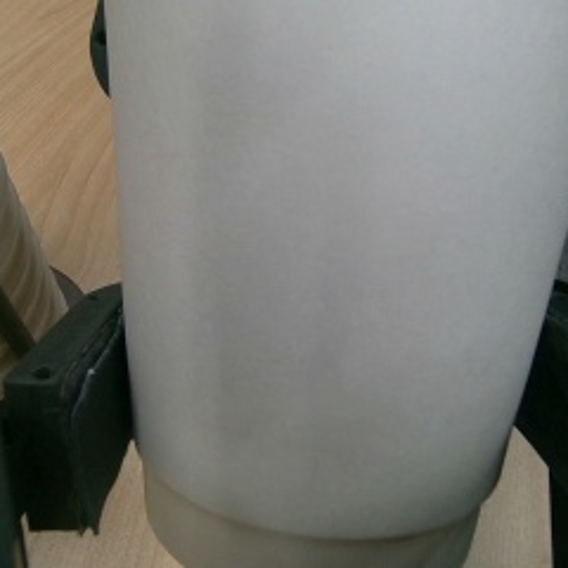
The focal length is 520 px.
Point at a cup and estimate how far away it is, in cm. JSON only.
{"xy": [332, 259], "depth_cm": 5.7}
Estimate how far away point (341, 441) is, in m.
0.07
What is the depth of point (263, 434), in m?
0.07
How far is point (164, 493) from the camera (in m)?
0.08
